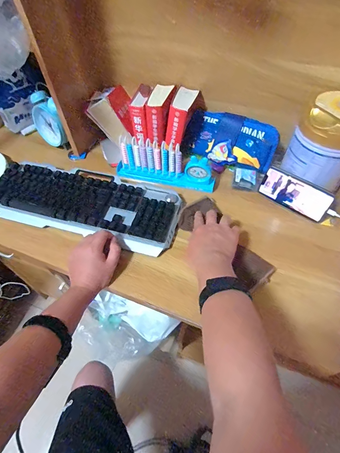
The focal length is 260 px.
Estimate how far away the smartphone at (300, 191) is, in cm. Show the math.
Opposite edges: (263, 178), (328, 210)
Actual size parallel to the image plane ≈ 15.5 cm
Size in pixels = √((328 − 263)² + (210 − 178)²) = 72 px
Distance from the camera = focal length × actual size ÷ size in pixels = 260 × 15.5 ÷ 72 = 56.0 cm
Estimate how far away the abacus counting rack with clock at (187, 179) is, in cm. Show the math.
Opposite edges: (118, 163), (215, 184)
Actual size parallel to the image plane ≈ 23.3 cm
Size in pixels = √((215 − 118)² + (184 − 163)²) = 99 px
Distance from the camera = focal length × actual size ÷ size in pixels = 260 × 23.3 ÷ 99 = 61.2 cm
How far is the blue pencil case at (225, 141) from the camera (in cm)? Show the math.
Opposite edges: (186, 128), (275, 151)
Actual size parallel to the image plane ≈ 22.6 cm
Size in pixels = √((275 − 186)² + (151 − 128)²) = 92 px
Distance from the camera = focal length × actual size ÷ size in pixels = 260 × 22.6 ÷ 92 = 63.9 cm
